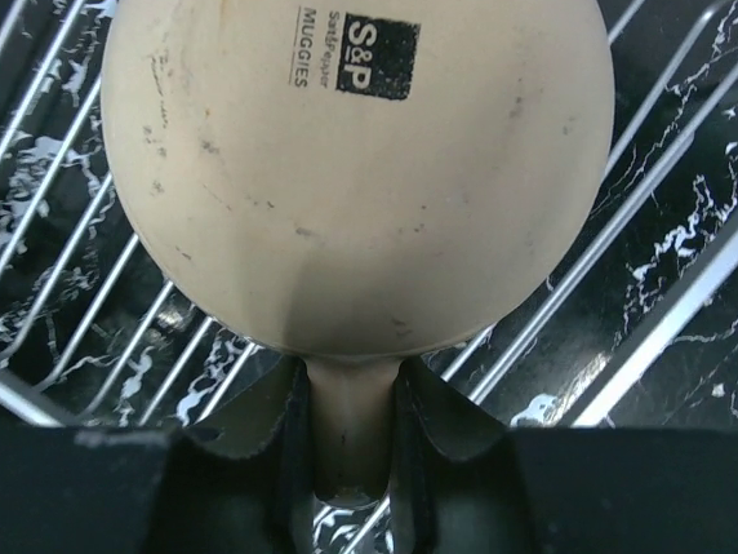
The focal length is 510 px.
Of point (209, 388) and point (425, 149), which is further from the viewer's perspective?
point (209, 388)

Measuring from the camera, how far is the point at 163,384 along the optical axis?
0.282m

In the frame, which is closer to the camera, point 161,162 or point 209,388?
point 161,162

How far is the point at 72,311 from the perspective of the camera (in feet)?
0.909

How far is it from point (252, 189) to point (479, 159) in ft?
0.106

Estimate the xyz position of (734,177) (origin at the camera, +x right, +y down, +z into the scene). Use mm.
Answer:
(178, -48, 247)

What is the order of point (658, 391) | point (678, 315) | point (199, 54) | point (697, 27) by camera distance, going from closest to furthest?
point (199, 54), point (678, 315), point (697, 27), point (658, 391)

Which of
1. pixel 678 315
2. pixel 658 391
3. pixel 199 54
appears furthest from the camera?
pixel 658 391

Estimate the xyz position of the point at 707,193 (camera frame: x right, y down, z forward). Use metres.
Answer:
(0.166, -0.041, 0.249)

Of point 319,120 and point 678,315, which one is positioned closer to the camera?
point 319,120

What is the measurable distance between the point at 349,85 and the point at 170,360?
0.812 feet

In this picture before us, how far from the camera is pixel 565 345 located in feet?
0.872

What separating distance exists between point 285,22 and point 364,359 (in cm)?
5.5

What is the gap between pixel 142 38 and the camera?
2.81 inches

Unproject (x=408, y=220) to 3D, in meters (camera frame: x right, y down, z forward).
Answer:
(0.006, -0.008, 0.072)

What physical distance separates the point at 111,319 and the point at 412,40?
10.33 inches

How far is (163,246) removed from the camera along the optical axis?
0.264 ft

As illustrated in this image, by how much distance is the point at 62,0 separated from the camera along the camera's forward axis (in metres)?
0.249

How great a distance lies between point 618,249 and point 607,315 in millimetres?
34

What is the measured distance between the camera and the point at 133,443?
3.3 cm

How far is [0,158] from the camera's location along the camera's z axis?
0.264m

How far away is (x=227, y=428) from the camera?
78mm

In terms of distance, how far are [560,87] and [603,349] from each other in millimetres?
223
